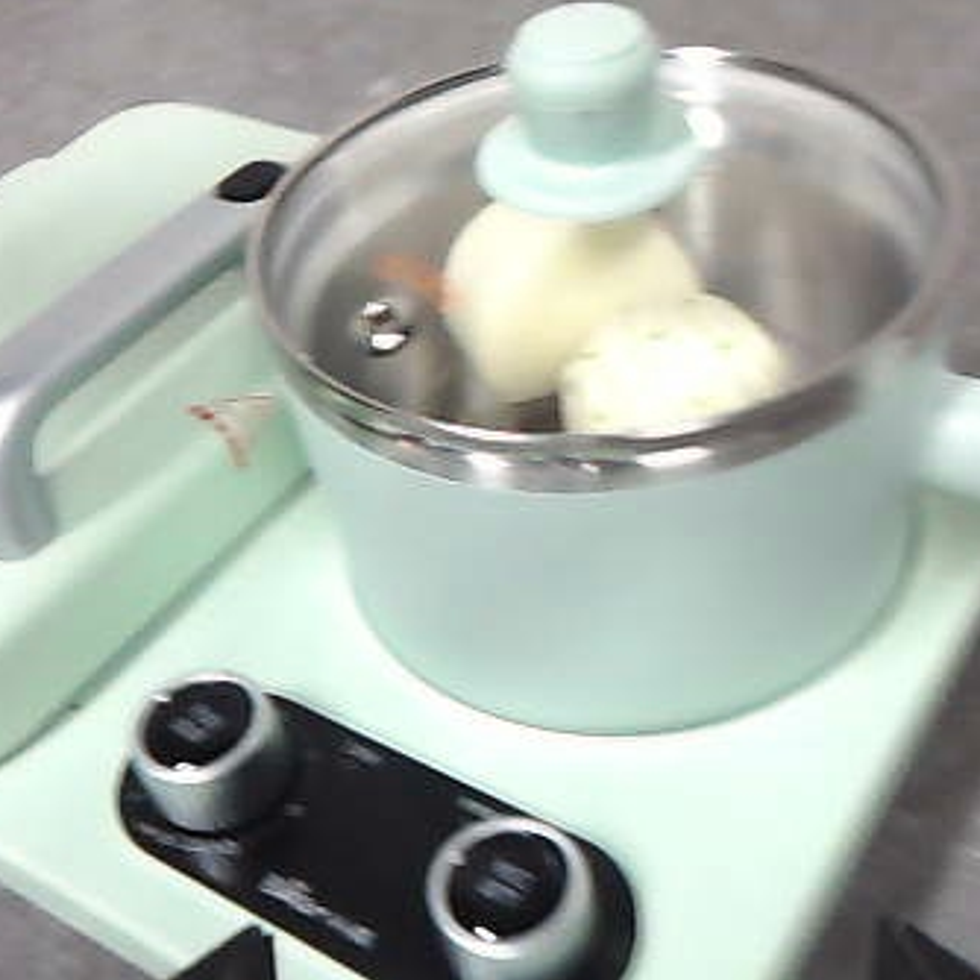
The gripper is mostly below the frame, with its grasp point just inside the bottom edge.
Input: How far to the left or right of where the gripper is pointing is the small mint-green cylindrical steamer pot at pixel <617, 582>? In cm, please.
Output: 1.0 cm right
Input: What is the Euclidean distance from the gripper fingertips to the green knob at pixel <582, 95>? In cm, please.
Output: About 20.1 cm
Input: Along the gripper's pointing direction, would the small mint-green cylindrical steamer pot at pixel <617, 582> lie beyond a 9 cm advance? True or false?
Output: True
